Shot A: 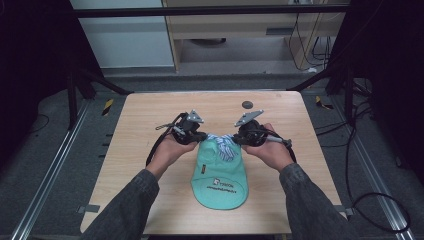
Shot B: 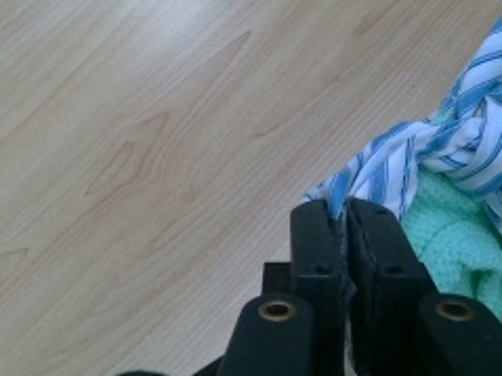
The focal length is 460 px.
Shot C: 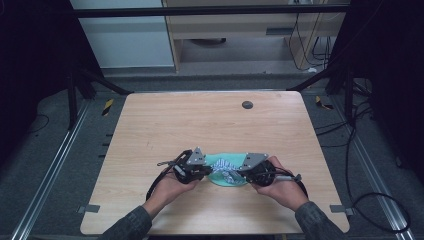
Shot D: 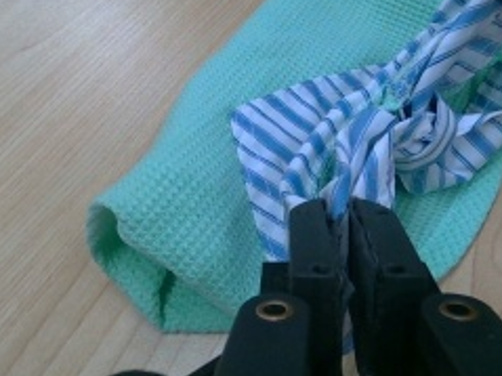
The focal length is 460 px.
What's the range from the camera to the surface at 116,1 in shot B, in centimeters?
29.7

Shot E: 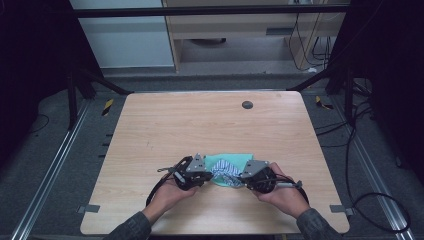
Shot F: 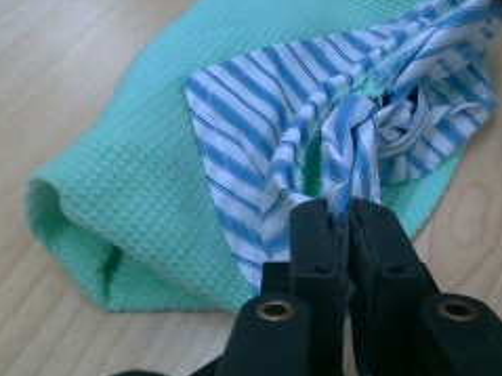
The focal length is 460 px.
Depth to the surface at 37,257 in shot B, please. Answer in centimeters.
22.3

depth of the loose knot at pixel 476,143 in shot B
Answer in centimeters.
9.4

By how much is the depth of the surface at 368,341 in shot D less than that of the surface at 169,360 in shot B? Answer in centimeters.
11.7

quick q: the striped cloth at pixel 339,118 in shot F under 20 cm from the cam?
Yes.

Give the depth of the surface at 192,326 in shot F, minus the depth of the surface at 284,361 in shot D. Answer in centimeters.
7.8

